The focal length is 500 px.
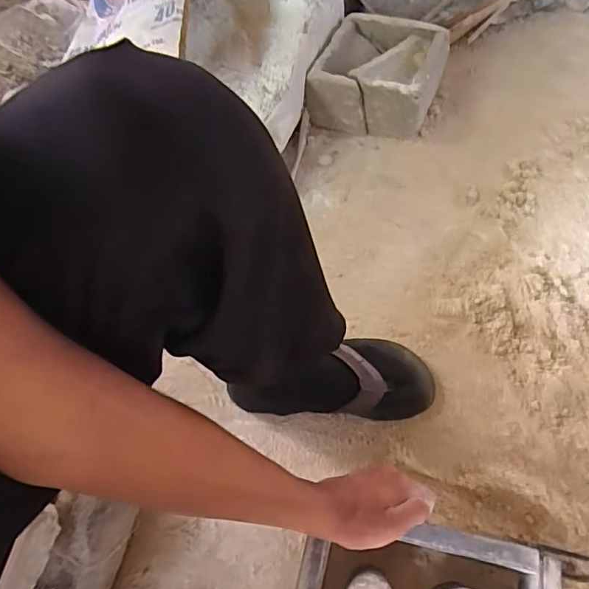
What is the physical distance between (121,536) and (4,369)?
41.6 cm

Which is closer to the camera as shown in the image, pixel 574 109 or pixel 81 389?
pixel 81 389

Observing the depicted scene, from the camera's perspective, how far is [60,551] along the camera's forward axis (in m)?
0.540

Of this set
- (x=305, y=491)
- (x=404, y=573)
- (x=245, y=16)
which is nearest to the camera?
(x=305, y=491)

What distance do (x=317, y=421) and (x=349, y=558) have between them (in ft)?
0.565

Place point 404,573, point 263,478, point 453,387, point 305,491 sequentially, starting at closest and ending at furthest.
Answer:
point 263,478 < point 305,491 < point 404,573 < point 453,387

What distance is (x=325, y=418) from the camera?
645 millimetres

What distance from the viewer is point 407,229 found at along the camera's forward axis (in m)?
0.759

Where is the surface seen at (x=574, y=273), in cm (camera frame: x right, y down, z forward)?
(38.7, -2.9, 64.5)

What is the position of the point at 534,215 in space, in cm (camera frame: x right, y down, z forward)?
(36.6, -12.0, 72.1)

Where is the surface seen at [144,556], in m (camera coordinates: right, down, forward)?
(-0.172, 0.307, 0.600)

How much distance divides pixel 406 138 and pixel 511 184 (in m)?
0.199

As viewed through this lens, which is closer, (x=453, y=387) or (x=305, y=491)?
(x=305, y=491)

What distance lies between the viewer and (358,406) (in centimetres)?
59.7

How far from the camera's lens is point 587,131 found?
0.804 meters

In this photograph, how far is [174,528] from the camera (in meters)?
0.611

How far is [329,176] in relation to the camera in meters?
0.848

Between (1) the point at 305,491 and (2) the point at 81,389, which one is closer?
(2) the point at 81,389

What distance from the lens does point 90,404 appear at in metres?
0.279

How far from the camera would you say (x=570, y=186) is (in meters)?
0.719

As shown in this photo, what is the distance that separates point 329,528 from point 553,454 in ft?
1.086

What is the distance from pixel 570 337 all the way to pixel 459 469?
0.229m

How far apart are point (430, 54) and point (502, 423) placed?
633 mm
